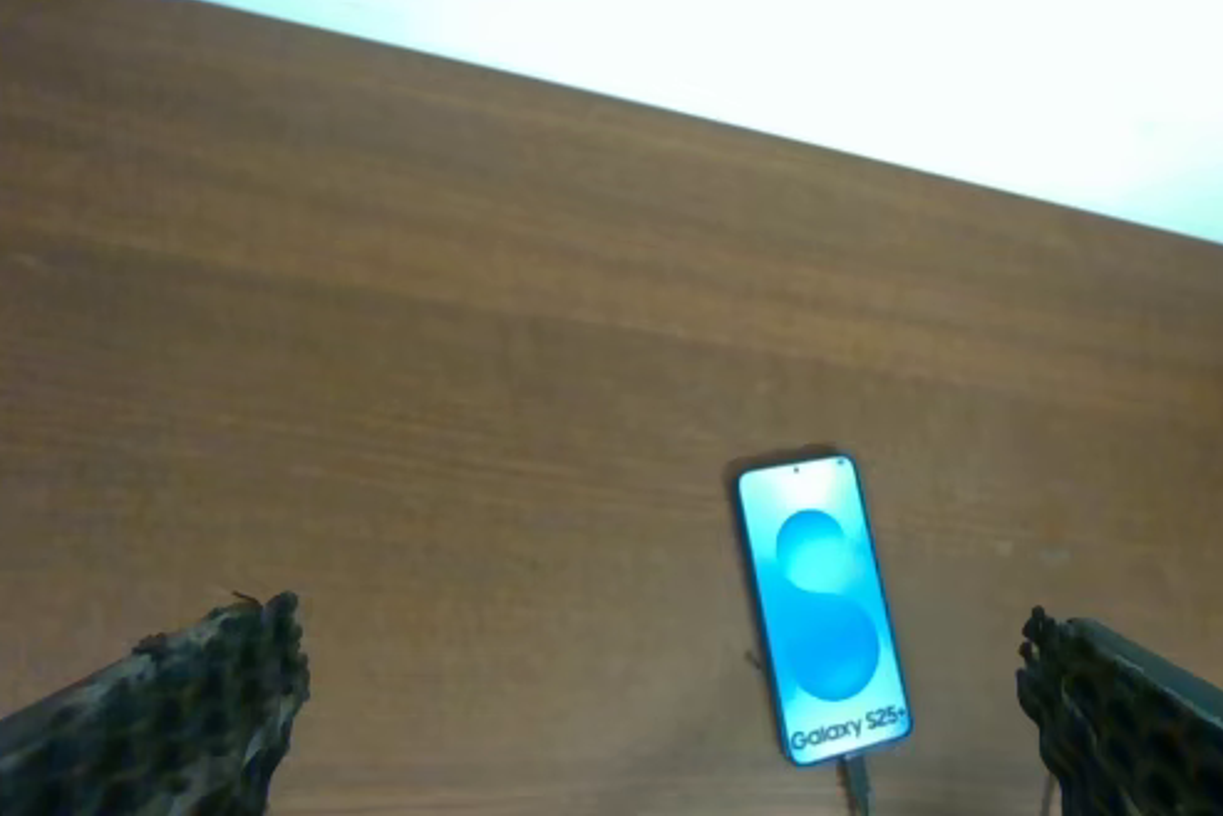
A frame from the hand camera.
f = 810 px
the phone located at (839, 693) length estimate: 6.2 inches
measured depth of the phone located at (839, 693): 17.1 inches
